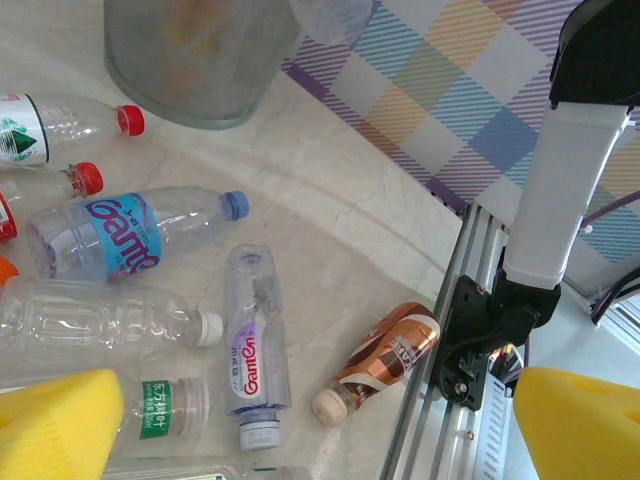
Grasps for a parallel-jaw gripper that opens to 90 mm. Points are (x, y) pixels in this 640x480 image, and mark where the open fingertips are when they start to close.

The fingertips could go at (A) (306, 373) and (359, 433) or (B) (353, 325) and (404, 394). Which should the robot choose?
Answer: B

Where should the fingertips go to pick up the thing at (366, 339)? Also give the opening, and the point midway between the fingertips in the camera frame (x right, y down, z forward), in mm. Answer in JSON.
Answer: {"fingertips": [[352, 334], [399, 394]], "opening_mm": 76, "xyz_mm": [64, 127, 407]}

